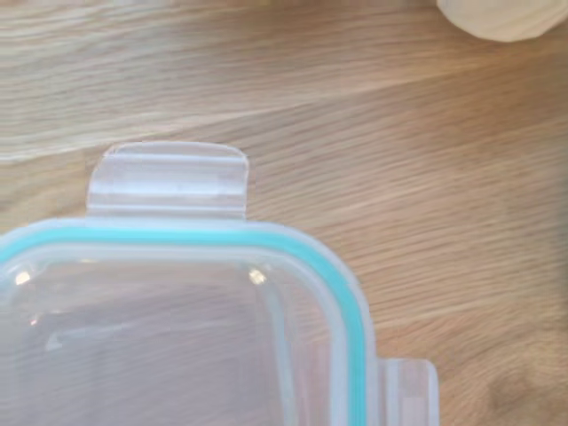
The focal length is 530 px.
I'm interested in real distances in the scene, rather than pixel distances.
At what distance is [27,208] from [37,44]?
76 mm

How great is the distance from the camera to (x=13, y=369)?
8.34 inches

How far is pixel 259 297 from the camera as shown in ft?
0.721

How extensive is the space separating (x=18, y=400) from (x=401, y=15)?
23.0 cm

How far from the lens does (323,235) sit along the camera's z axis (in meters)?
0.227

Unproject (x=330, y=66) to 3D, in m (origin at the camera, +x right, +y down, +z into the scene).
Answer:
(0.018, -0.068, 0.241)

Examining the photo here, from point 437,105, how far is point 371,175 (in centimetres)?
4.4

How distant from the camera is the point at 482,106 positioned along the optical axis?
0.777 feet

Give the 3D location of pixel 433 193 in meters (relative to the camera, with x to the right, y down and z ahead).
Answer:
(0.061, -0.009, 0.230)

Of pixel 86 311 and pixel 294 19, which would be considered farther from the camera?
pixel 294 19

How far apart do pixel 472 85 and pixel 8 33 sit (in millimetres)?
213

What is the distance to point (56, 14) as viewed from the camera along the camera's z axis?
24.8 cm

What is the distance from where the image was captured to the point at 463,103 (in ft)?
0.778

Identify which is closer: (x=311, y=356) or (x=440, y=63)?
(x=311, y=356)

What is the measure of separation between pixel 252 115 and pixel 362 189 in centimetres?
5.9

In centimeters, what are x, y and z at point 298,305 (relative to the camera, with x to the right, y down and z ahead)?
(0.3, 3.7, 22.1)

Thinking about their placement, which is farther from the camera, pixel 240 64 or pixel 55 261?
pixel 240 64

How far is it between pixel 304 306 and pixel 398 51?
122 mm

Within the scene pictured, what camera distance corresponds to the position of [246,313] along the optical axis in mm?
218

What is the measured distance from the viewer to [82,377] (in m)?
0.212

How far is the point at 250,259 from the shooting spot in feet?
0.729
